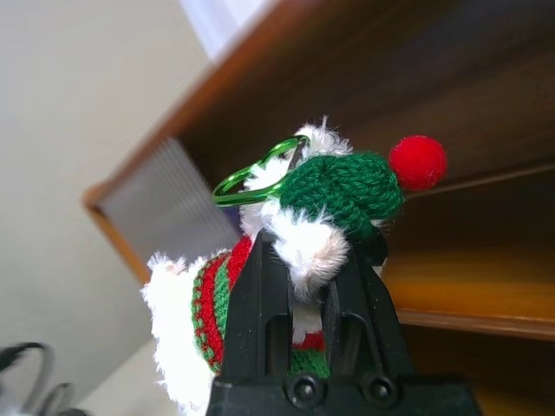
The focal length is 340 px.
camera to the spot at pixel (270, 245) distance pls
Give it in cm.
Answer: I'd estimate 8.7 cm.
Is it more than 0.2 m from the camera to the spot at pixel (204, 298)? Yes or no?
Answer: No.
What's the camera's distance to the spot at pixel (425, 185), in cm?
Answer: Somewhere near 10.1 cm.
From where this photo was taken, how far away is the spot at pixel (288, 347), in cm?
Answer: Roughly 7.3 cm.
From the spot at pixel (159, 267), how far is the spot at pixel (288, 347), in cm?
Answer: I get 8.9 cm.
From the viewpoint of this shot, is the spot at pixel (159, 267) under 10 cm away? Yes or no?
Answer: No.
